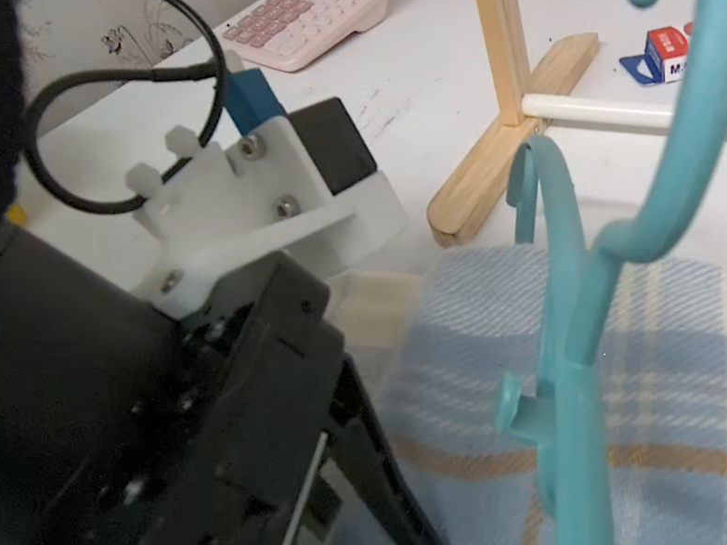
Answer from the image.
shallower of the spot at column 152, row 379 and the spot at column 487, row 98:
the spot at column 152, row 379
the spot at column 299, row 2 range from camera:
629 mm
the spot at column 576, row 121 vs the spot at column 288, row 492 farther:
the spot at column 576, row 121
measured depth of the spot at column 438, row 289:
274 mm
